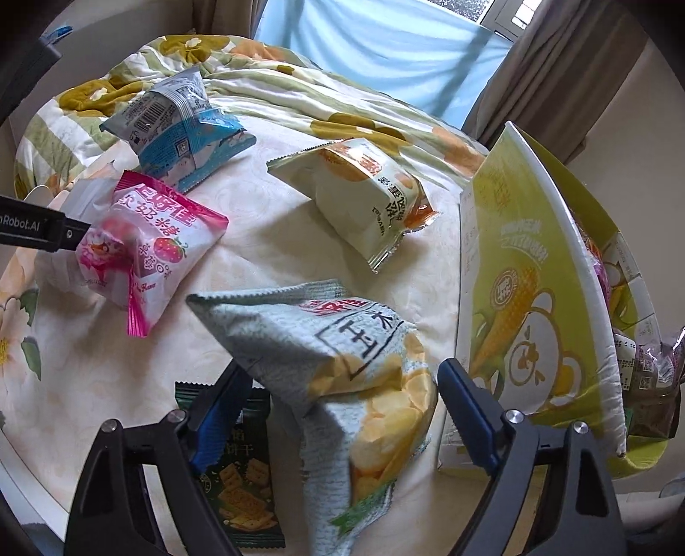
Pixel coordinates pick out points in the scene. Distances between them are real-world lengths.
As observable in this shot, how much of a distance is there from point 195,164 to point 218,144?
28mm

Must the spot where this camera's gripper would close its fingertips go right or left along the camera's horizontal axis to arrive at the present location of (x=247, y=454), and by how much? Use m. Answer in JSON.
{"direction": "left", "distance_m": 0.049}

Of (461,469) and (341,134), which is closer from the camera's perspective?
(461,469)

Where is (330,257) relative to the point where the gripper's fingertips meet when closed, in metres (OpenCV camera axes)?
(-0.011, -0.062, 0.062)

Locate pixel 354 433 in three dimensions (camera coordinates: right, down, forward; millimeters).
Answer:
(3, 42, 71)

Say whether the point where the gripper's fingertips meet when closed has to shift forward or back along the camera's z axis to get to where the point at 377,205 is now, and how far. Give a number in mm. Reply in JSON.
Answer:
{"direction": "forward", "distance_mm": 31}

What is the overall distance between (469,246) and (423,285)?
68mm

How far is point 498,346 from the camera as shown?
0.434 feet

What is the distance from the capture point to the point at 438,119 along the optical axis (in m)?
0.961

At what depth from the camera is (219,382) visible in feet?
0.283

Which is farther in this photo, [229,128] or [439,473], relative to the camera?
[229,128]

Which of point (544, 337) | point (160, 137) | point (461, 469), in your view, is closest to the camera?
point (544, 337)

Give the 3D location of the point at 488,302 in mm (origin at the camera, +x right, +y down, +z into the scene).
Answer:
(99, 7, 162)

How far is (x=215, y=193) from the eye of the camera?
0.188 m

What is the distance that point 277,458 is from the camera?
0.118m

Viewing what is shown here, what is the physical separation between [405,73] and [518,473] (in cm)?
153.1

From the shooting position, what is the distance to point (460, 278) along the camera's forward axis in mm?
225

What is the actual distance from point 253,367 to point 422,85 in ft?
4.976

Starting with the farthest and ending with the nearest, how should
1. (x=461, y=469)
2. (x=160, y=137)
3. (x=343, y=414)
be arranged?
(x=160, y=137), (x=461, y=469), (x=343, y=414)

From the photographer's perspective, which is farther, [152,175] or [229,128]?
[229,128]

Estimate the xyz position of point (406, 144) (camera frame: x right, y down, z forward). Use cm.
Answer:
(18.2, -43.6, 67.0)

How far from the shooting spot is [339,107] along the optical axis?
2.219 feet

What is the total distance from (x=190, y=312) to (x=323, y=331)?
0.344ft

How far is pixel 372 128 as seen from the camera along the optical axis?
663mm

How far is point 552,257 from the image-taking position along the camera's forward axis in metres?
0.103

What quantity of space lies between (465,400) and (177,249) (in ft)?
0.511

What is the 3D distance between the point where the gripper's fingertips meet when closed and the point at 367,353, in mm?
46
